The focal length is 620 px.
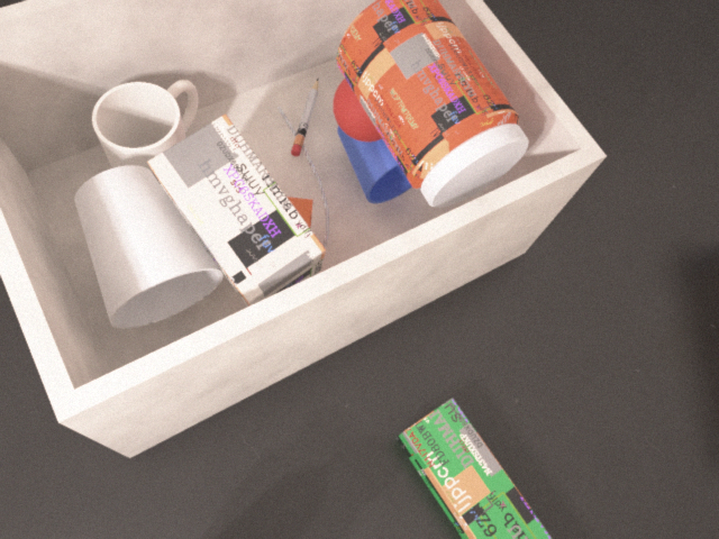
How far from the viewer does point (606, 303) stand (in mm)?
594

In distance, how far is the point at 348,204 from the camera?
0.603 meters

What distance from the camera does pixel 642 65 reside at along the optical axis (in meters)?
0.723

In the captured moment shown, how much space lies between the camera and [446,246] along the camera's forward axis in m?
0.438

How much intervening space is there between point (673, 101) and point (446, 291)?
0.375m

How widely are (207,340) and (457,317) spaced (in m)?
0.275

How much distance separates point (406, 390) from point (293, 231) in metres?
0.192

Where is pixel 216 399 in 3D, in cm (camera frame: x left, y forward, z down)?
(11.0, 47.3, 10.0)

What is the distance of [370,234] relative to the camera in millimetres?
593

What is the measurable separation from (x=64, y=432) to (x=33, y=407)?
0.034 m

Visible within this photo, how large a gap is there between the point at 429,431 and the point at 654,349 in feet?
0.806

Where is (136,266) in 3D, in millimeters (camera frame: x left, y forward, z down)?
(160, 442, -2)

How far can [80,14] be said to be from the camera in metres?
0.466

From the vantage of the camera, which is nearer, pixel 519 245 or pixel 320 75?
pixel 519 245

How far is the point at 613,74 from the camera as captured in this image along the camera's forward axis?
0.712m

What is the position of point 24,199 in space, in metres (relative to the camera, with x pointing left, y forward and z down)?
(0.268, 0.493, -0.056)

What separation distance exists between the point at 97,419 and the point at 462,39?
13.66 inches

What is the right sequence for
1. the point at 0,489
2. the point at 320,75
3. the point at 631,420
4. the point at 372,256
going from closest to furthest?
the point at 372,256 → the point at 0,489 → the point at 631,420 → the point at 320,75

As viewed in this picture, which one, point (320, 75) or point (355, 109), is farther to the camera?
point (320, 75)

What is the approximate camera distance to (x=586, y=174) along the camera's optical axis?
468 mm

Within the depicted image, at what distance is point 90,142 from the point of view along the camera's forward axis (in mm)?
588

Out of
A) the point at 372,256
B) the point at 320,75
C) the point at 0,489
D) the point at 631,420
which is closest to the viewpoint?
the point at 372,256
